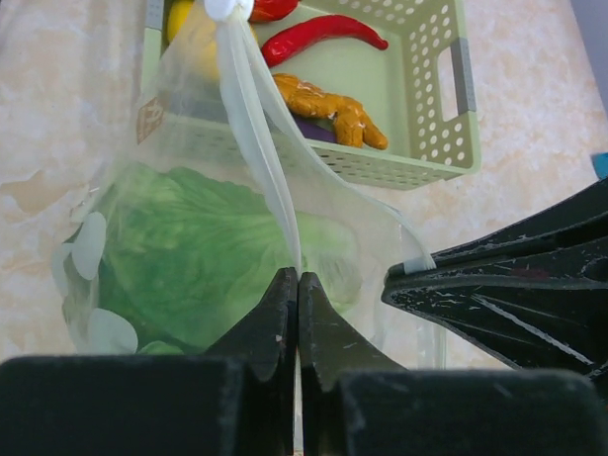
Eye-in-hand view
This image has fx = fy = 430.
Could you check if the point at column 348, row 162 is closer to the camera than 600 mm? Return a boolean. True
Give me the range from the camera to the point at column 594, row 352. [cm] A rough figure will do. 15 cm.
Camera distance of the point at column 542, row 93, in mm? 611 mm.
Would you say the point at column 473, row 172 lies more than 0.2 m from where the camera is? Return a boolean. True
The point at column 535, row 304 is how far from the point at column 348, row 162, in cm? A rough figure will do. 23 cm.
